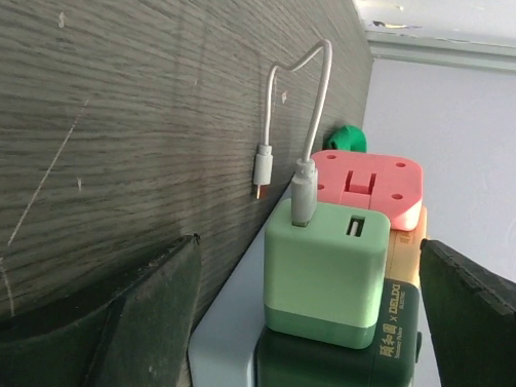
> Does sliding the pink plug @ (368, 182) across to the mint-green plug @ (323, 269) bring it closer to the camera or take it farther from the camera?
(A) farther
(B) closer
B
> Moving the mint-green plug @ (323, 269) horizontally to reach the orange block @ (405, 259): right or left?
(A) left
(B) right
B
> Express, in the camera's frame, the shift needed to bring the pink plug @ (368, 182) to the location of the orange block @ (405, 259): left/right, up/down, forward/back.
(A) right by 15 millimetres / up by 37 millimetres / back by 21 millimetres
(B) right by 15 millimetres / down by 37 millimetres / back by 21 millimetres
B
> Would a person carrying the orange block @ (405, 259) over to the pale blue power strip have to move it toward the right or the left side of the photo?
(A) right
(B) left
B
